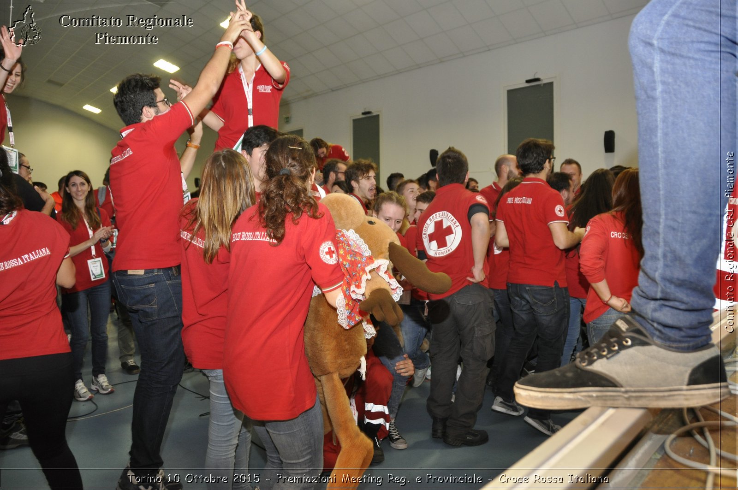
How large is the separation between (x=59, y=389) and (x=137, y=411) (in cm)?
47

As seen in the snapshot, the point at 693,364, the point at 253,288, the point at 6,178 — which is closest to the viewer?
the point at 693,364

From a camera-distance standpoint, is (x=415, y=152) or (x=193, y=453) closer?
(x=193, y=453)

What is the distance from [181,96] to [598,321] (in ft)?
9.72

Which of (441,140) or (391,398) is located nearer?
(391,398)

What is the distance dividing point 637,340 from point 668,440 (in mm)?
259

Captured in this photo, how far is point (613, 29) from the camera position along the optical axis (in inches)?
323

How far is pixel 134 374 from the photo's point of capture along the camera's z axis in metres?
4.93

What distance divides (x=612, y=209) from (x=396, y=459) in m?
2.16

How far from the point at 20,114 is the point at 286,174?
837 inches

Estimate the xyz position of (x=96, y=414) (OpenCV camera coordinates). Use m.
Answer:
(-2.28, 1.42, 3.85)

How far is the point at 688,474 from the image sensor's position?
98 cm

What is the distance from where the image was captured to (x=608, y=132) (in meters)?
8.27

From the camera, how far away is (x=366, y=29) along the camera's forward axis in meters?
10.2

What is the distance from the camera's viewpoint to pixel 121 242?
2.33 metres

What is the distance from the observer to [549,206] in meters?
3.57

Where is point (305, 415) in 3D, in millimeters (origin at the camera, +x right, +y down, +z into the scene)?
(-250, 670, 1810)

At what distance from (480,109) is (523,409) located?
25.6 feet

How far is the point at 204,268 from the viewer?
2.14m

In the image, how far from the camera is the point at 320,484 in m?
2.29

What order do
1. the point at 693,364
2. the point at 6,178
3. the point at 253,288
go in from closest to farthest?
the point at 693,364 < the point at 253,288 < the point at 6,178

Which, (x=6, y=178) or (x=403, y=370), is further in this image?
(x=403, y=370)

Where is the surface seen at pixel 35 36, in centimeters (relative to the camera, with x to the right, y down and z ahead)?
(-697, -437, 962)
